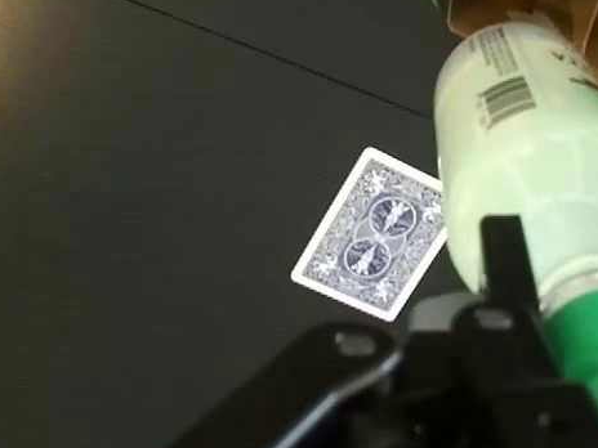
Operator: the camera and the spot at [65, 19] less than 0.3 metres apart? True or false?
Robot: false
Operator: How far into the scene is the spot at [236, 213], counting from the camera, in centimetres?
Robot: approximately 49.9 centimetres
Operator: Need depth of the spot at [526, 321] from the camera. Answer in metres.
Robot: approximately 0.126 metres
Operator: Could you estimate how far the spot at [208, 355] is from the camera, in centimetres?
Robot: approximately 54.6 centimetres
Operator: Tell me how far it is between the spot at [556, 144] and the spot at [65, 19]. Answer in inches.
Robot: approximately 12.8 inches
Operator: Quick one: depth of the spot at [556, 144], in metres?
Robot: approximately 0.177 metres
